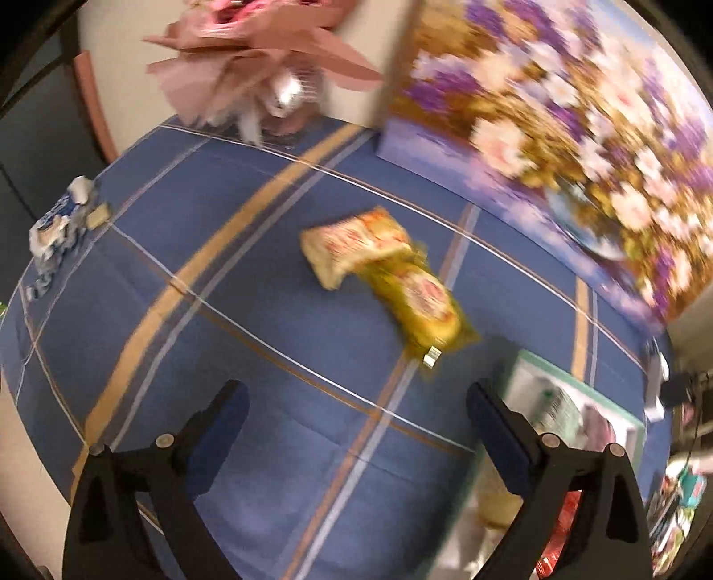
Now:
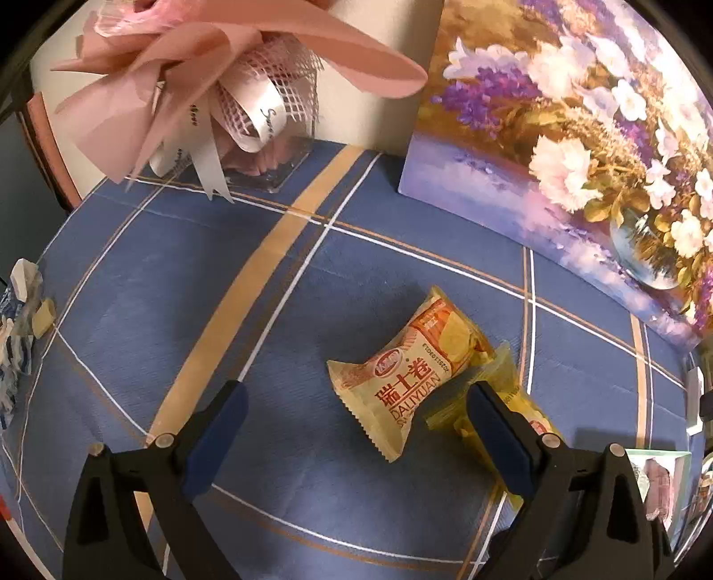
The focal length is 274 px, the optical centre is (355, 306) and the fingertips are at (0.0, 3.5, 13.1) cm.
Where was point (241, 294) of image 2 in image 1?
[258, 201]
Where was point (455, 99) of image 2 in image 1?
[418, 92]
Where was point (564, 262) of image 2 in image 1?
[507, 219]
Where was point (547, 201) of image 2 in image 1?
[487, 167]
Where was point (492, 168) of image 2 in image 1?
[445, 142]
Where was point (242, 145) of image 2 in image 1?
[272, 113]
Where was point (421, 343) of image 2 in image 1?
[359, 225]
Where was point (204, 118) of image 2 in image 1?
[251, 94]
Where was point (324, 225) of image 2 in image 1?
[322, 171]
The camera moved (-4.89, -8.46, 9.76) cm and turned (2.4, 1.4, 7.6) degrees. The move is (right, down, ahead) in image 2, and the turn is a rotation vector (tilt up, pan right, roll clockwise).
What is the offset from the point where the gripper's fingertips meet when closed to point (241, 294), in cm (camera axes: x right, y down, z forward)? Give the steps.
Same point in image 1: (258, 201)
Lens distortion: too large to triangulate
Estimated depth ≈ 19.7 cm
Right of the camera ≈ -8.7 cm
Down from the camera ≈ -0.9 cm
Offset = (right, down, depth) − fingertips = (-8.7, -0.9, 19.7) − (0.0, 3.5, 13.1) = (-8.7, -4.4, 6.6) cm
Is that point where the fingertips would close? no
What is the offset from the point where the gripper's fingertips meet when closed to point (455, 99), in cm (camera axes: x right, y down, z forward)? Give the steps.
Same point in image 1: (418, 92)
Lens distortion: too large to triangulate
Estimated depth ≈ 17.6 cm
Right of the camera ≈ 8.7 cm
Down from the camera ≈ -17.9 cm
Offset = (right, down, depth) − fingertips = (8.7, -17.9, 17.6) − (0.0, 3.5, 13.1) = (8.7, -21.4, 4.5) cm
Is that point where the fingertips would close? no
